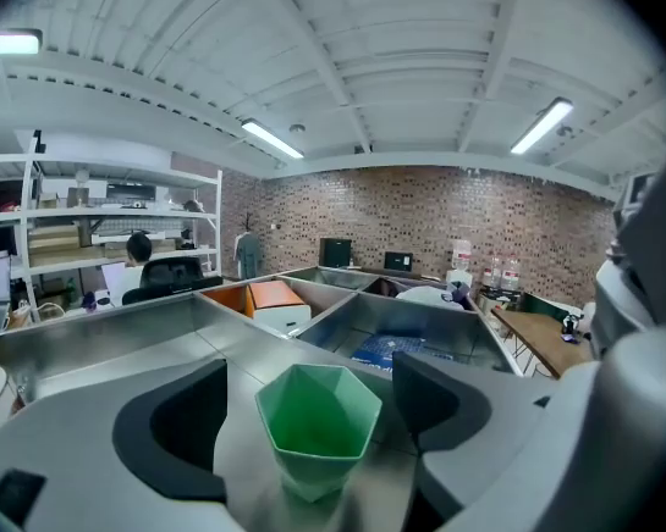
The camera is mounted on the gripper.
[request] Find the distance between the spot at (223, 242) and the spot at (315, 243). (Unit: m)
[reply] about 2.71 metres
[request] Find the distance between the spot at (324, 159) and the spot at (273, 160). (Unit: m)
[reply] about 1.17 metres
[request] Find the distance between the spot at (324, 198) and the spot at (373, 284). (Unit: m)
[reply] about 3.10 metres
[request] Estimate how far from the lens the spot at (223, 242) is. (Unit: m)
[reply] about 4.32 metres
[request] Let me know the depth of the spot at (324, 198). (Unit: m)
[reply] about 3.28 metres
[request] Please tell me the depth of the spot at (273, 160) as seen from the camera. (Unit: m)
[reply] about 3.45 metres
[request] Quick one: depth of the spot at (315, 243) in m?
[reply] about 3.44 metres
